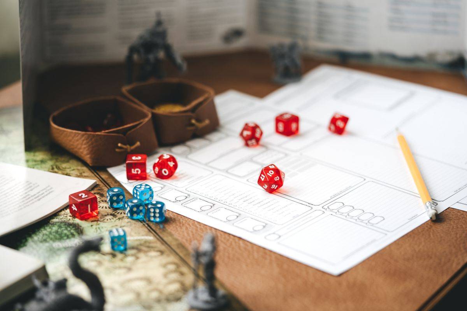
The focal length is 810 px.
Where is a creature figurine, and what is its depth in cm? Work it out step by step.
Location: (152, 53)
Opposite edges: (129, 83), (165, 27)
Size in pixels = sqrt((165 - 129)^2 + (83 - 27)^2) = 67 px
True size: about 6.4 cm
Distance = focal length * true size / size in pixels = 810 * 6.4 / 67 = 77.4 cm
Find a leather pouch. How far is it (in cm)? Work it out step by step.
Location: (106, 139)
Opposite edges: (50, 128), (155, 134)
Size in pixels = sqrt((155 - 50)^2 + (134 - 128)^2) = 105 px
True size: about 8.8 cm
Distance = focal length * true size / size in pixels = 810 * 8.8 / 105 = 67.9 cm
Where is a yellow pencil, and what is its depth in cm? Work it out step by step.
Location: (417, 177)
Opposite edges: (396, 128), (435, 219)
Size in pixels = sqrt((435 - 396)^2 + (219 - 128)^2) = 99 px
True size: about 7.7 cm
Distance = focal length * true size / size in pixels = 810 * 7.7 / 99 = 63.0 cm
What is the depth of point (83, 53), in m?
0.87
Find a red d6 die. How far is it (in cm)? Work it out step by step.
Location: (83, 205)
Opposite edges: (69, 196), (97, 215)
Size in pixels = sqrt((97 - 69)^2 + (215 - 196)^2) = 34 px
True size: about 2.5 cm
Distance = focal length * true size / size in pixels = 810 * 2.5 / 34 = 59.6 cm
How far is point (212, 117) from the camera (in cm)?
72.7
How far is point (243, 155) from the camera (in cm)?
68.7
